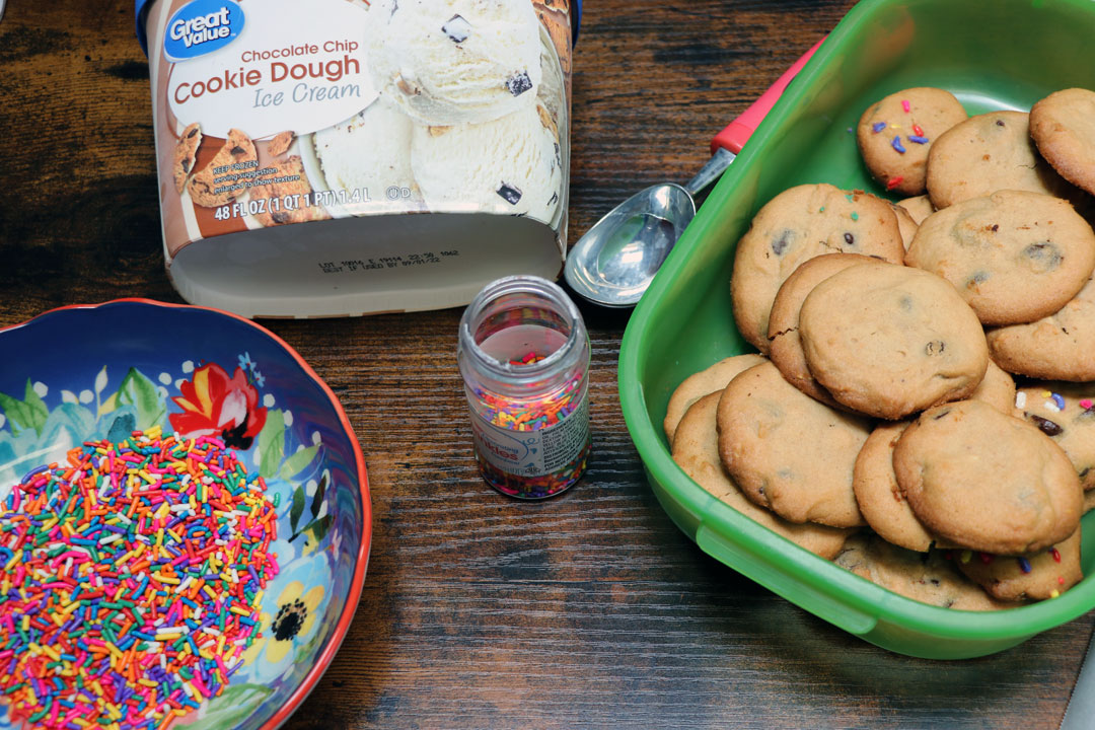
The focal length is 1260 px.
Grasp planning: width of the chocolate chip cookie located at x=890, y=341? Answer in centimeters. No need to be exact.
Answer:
7 cm
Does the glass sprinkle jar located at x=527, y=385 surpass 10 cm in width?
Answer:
No
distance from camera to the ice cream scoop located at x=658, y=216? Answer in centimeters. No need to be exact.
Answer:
54 cm
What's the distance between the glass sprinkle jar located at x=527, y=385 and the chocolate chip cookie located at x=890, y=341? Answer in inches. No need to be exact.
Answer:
5 in
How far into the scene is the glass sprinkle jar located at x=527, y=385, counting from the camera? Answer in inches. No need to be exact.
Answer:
17 in
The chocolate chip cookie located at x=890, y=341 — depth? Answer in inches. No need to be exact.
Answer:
17 in
